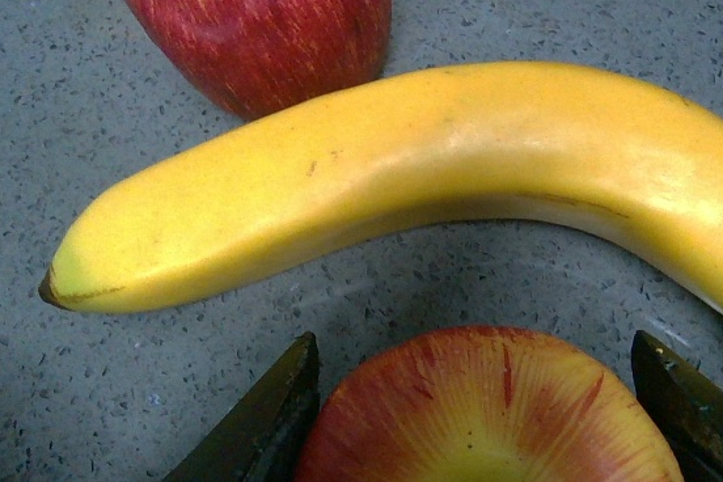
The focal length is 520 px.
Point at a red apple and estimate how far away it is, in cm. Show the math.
Pixel: (477, 431)
Edges: (311, 432), (659, 432)
Apparent size = 659 - 311 = 348 px
Actual size ≈ 5.0 cm
Distance = focal length · actual size / apparent size = 520 · 5.0 / 348 = 7.5 cm
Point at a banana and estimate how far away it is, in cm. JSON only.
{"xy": [605, 153], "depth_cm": 11.3}
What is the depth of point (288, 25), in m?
0.121
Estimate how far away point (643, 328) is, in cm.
13.4
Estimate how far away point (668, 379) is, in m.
0.081
